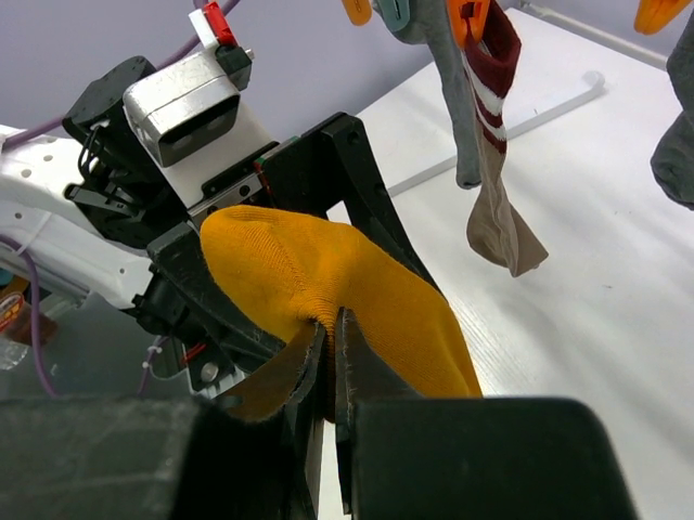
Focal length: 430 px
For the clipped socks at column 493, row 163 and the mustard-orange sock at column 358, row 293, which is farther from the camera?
clipped socks
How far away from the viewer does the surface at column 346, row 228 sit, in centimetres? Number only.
16.3
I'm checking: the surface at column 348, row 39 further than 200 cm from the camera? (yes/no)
No.
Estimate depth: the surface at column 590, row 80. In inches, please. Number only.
24.0
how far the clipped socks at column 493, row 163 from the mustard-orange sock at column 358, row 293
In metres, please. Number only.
0.145
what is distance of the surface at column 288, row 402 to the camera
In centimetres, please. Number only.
7.2
